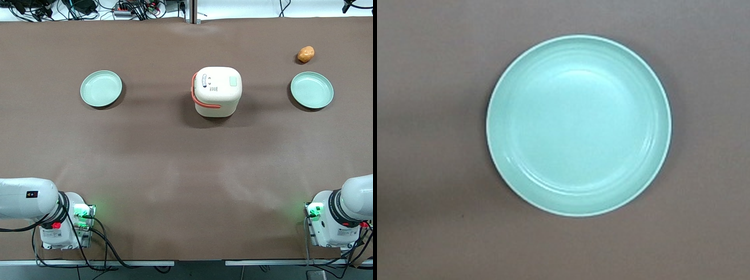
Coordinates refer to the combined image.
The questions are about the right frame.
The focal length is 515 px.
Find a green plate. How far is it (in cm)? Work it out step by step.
Pixel: (580, 125)
Edge pixels: (485, 125), (672, 125)
Size in the image = 672 - 485 = 187 px
True size ≈ 20.2 cm
Depth = focal length * true size / size in the image = 515 * 20.2 / 187 = 55.6 cm
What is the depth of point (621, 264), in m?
0.605
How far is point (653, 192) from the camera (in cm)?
59.1
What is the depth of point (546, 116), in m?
0.567
